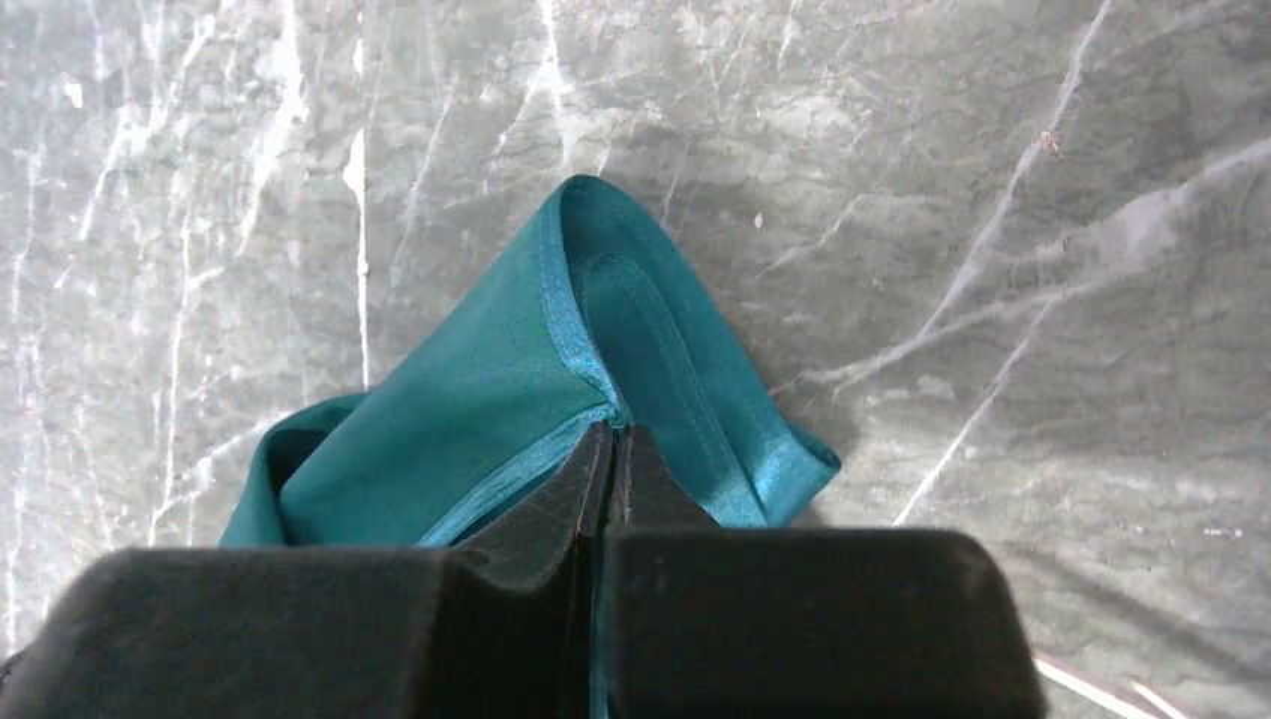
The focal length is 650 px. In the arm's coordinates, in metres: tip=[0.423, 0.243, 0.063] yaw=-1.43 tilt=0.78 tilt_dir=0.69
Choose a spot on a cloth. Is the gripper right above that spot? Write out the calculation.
Cloth: at (585, 337)
Going straight down, the gripper lands at: (680, 402)
Offset right in the picture: about -0.014 m
Offset up in the picture: about 0.021 m
Picture right, in the arm's axes = (cos(yaw), sin(yaw)) = (cos(-1.43), sin(-1.43)) = (0.140, -0.990)
Picture up, in the arm's axes = (-sin(yaw), cos(yaw)) = (0.990, 0.140)
Move = offset right * picture right + offset up * picture up = -0.014 * (0.140, -0.990) + 0.021 * (0.990, 0.140) = (0.019, 0.017) m
Goal = tip + move = (0.423, 0.243) + (0.019, 0.017) = (0.442, 0.260) m
Length of the move = sqrt(0.019^2 + 0.017^2) = 0.025 m
Lined up (within 0.02 m)? 0.025 >= 0.02, so no
